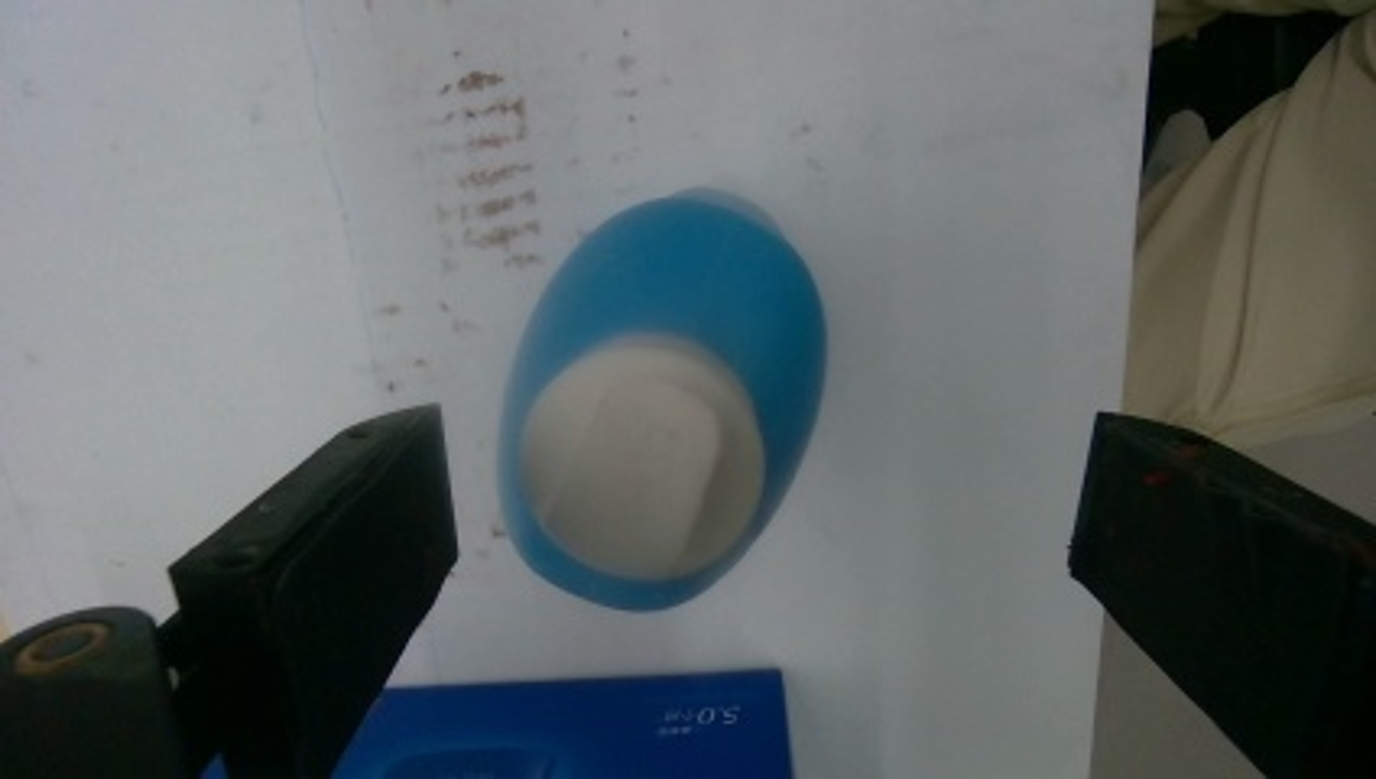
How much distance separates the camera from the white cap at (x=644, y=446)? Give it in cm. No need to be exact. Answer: Around 9 cm.
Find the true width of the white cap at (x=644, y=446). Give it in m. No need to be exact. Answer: Around 0.03 m.
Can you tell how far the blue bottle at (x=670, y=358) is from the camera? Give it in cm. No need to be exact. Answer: Around 9 cm.
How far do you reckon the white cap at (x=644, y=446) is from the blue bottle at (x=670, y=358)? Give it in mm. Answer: Around 13 mm.
